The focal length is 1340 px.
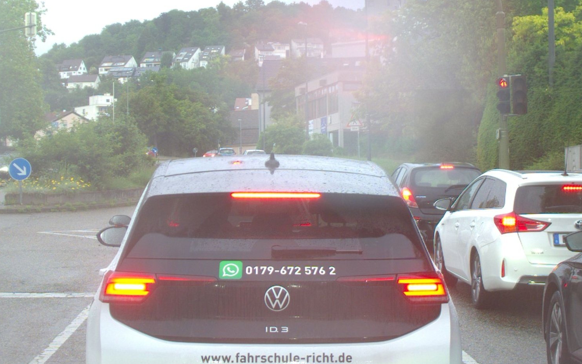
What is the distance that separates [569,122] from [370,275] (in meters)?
26.1

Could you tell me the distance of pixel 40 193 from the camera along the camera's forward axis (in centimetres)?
3565

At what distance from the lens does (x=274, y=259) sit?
581 centimetres

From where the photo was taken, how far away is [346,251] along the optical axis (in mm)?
5918

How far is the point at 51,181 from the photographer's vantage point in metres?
37.2

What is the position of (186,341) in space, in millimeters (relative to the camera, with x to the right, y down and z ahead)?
(-452, 682, 5763)

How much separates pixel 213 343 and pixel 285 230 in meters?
0.60

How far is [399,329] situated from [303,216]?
0.64 metres

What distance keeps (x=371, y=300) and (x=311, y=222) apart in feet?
1.40

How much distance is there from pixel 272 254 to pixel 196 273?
36cm

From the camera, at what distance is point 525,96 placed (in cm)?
2900

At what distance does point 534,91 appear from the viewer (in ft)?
95.3

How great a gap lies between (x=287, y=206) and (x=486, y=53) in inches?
1634

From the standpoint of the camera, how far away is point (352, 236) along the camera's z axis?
5.81 meters

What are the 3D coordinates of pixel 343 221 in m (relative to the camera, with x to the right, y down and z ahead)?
(0.23, 0.17, 5.81)

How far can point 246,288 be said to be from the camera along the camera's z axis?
5.81 meters

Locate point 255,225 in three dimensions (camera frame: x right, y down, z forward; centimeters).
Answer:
(-15, 19, 578)

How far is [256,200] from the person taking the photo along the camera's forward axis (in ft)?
19.2
